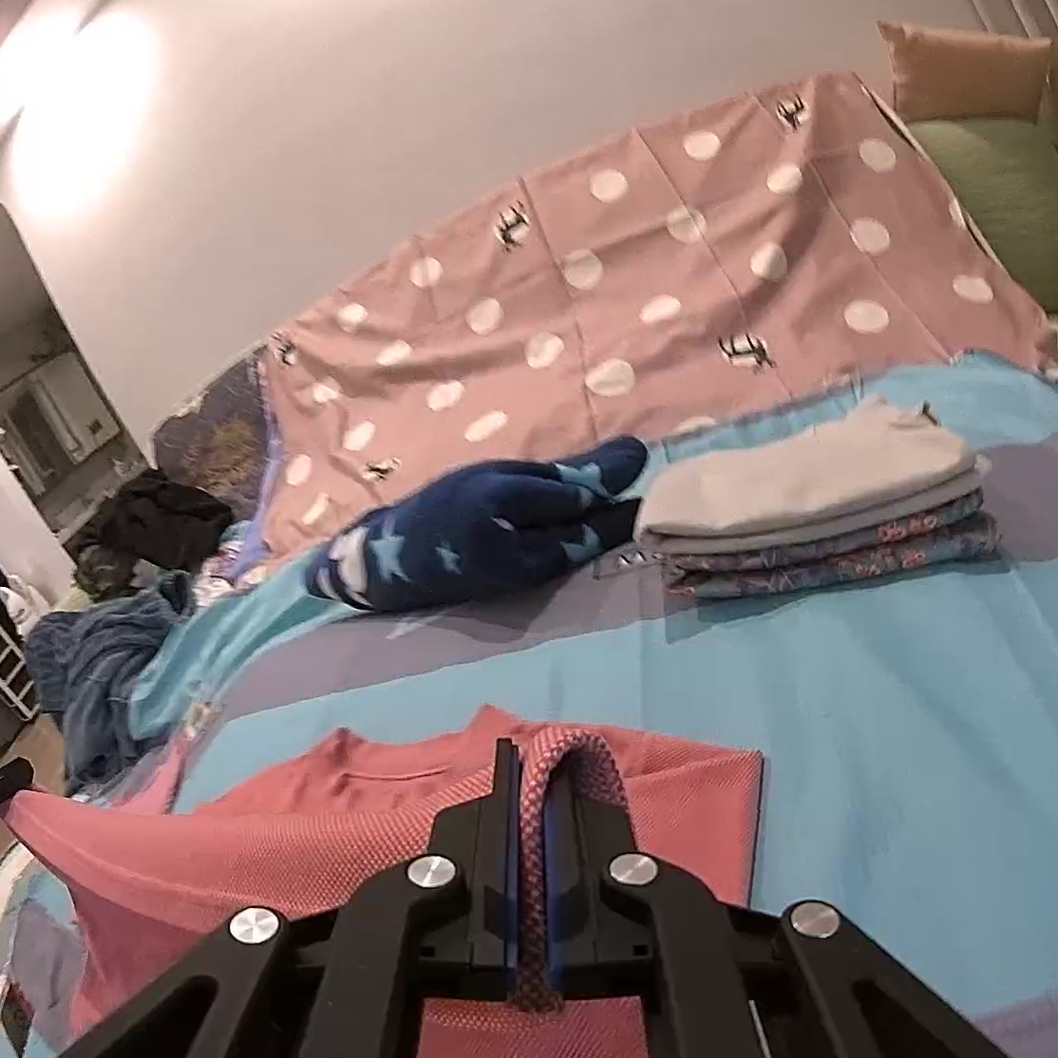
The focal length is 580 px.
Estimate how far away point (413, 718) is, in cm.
38.3
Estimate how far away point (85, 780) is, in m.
0.817
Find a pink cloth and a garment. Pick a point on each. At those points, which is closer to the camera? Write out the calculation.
Pink cloth: pixel (570, 312), depth ~ 92.6 cm
Garment: pixel (496, 527), depth ~ 40.1 cm
Compare the depths: 40.1 < 92.6
Answer: garment
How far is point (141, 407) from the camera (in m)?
1.525
